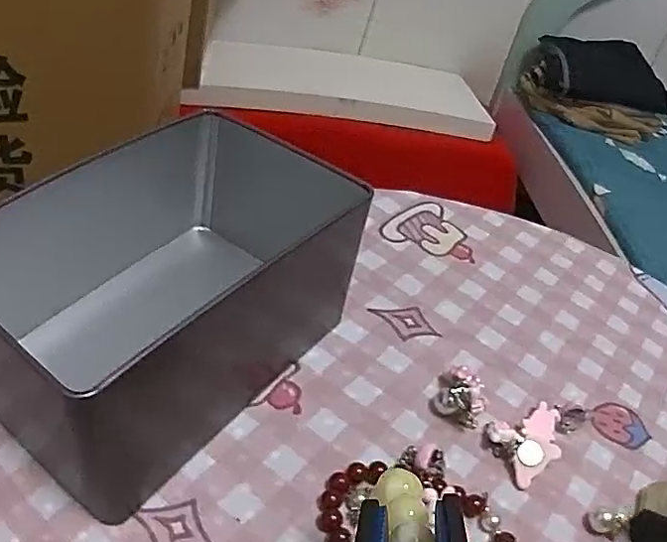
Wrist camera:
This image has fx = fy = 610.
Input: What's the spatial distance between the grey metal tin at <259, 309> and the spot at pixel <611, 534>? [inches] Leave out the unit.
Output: 6.4
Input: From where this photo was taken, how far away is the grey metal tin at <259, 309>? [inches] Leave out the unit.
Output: 8.0
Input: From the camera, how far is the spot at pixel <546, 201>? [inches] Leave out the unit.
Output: 50.4
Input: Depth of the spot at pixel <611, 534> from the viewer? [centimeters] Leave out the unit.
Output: 21.1
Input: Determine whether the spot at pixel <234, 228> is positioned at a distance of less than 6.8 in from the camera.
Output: no
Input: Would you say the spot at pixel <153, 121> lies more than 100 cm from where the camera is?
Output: no
